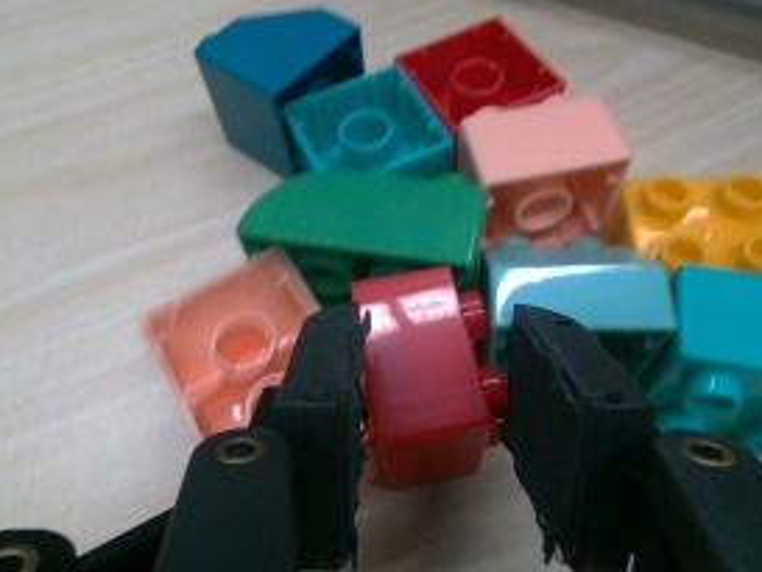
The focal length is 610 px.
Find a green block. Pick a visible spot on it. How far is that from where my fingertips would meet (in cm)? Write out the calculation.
Where the fingertips would meet: at (436, 366), depth ≈ 11.4 cm
Green block: at (361, 224), depth ≈ 12.1 cm
Forward = object depth - fingertip depth = 12.1 - 11.4 = 0.7 cm
Right of the fingertips ≈ -1.4 cm
Down from the fingertips ≈ -2.8 cm
Distance = √(forward² + right² + down²) = √(0.7² + (-1.4)² + (-2.8)²) = 3.2 cm
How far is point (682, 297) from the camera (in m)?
0.11
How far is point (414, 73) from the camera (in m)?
0.15
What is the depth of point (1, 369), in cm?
14.7
